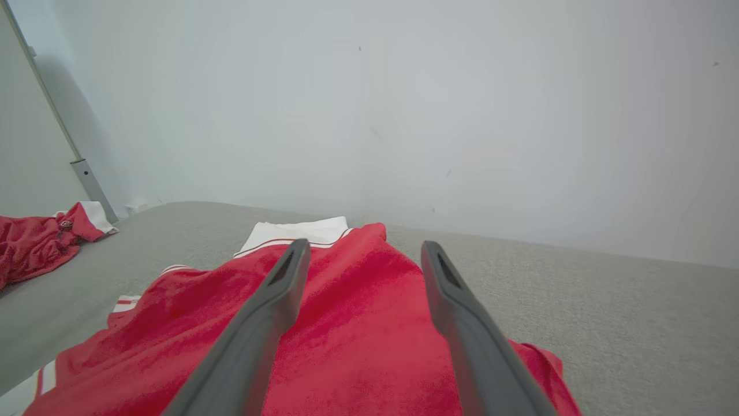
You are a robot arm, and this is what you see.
The surface at column 519, row 36 lies at a distance from the surface at column 342, row 255 of about 449 millimeters.
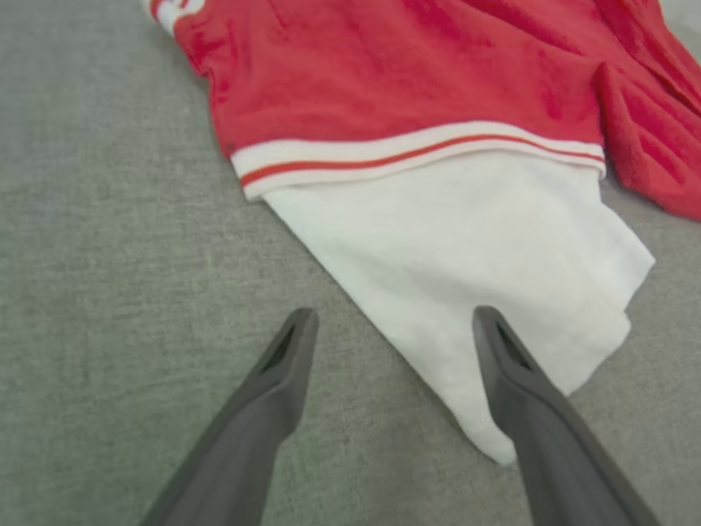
The surface at column 242, row 201 lies at a distance from the surface at column 568, row 346 of about 118 millimeters.
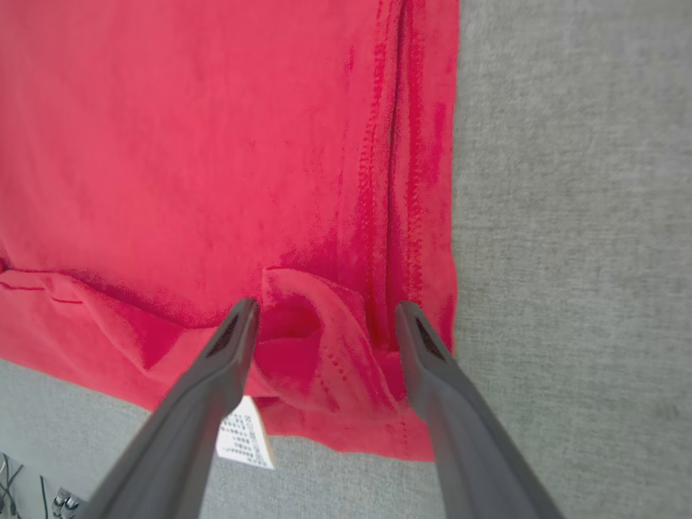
The surface at column 31, row 158 lies at a distance from the surface at column 342, row 499 of about 232 millimeters.
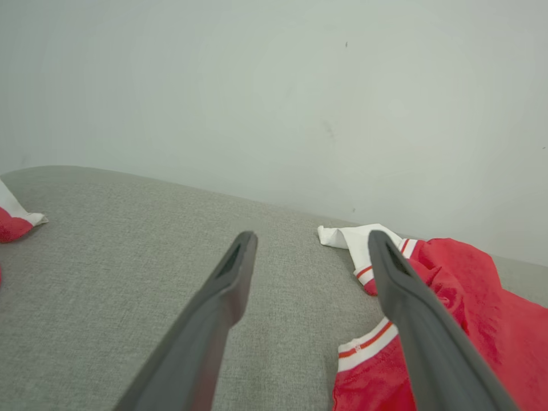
The surface at column 269, row 46 lies at a distance from the surface at column 179, row 297 of about 474 millimeters.
